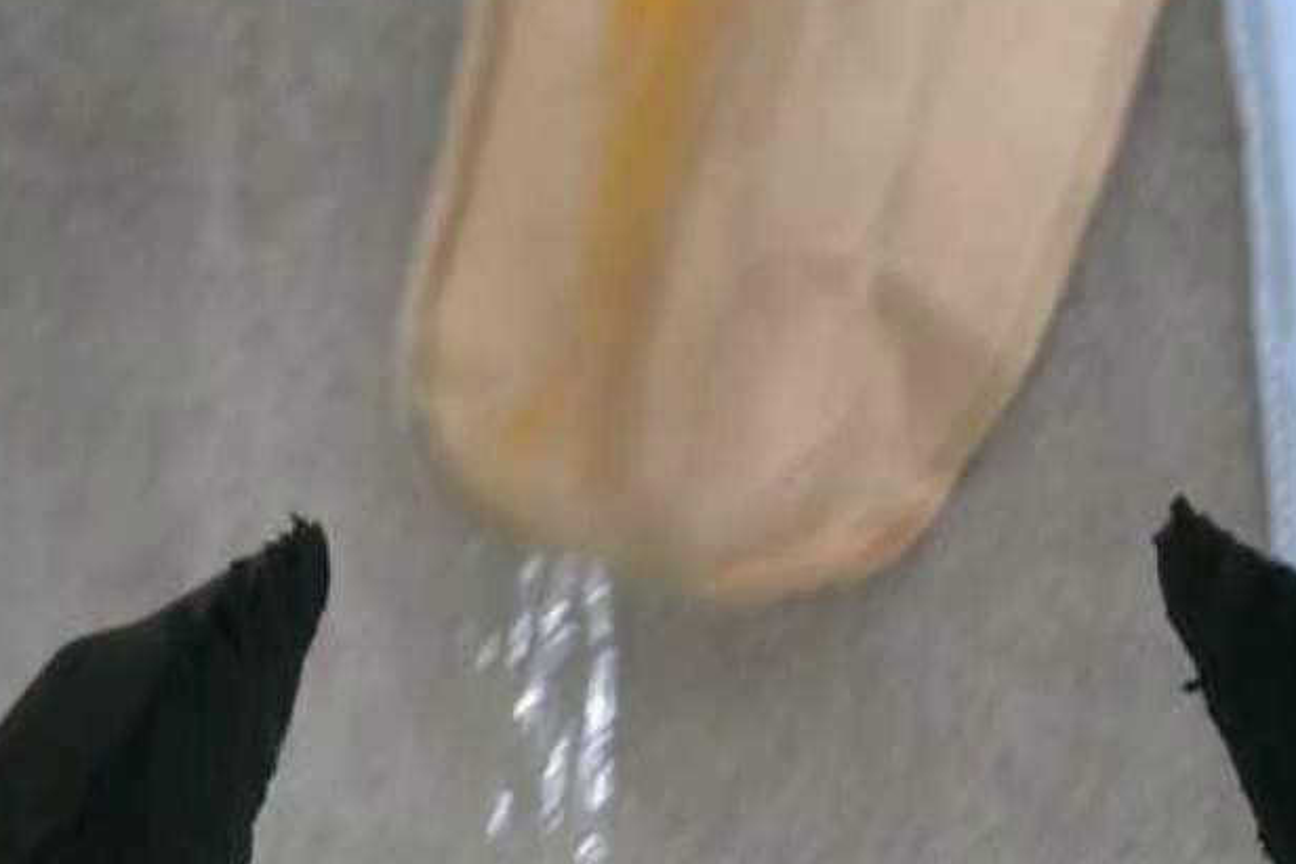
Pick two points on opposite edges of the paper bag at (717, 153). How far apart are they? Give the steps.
Real span: about 12.1 cm
Endpoints: (450, 99), (1085, 229)
Span in pixels = sqrt((1085 - 450)^2 + (229 - 99)^2) = 648 px
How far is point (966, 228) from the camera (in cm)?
18.4
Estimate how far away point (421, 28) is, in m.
0.247
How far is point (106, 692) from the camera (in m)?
0.089
